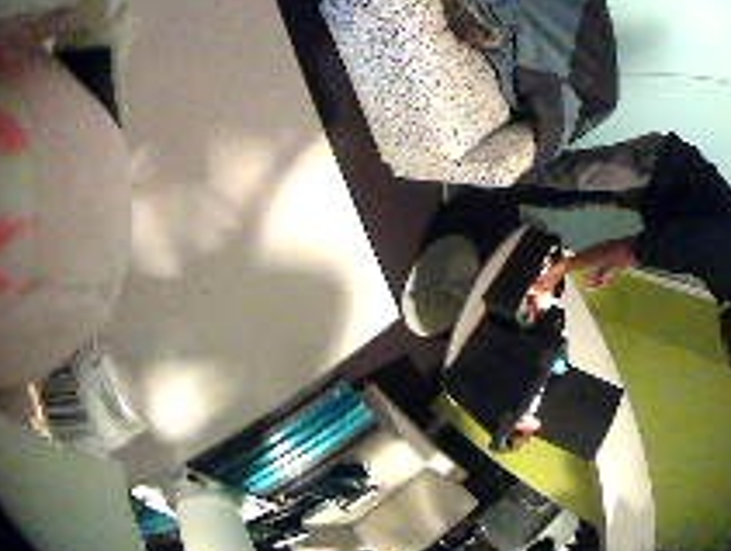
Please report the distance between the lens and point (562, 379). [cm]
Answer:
72 cm
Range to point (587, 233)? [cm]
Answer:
134 cm
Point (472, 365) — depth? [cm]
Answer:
83 cm
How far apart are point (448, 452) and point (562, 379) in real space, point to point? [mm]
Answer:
1432 mm
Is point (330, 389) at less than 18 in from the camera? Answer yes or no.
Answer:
yes
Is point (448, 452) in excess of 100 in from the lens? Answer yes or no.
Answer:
no
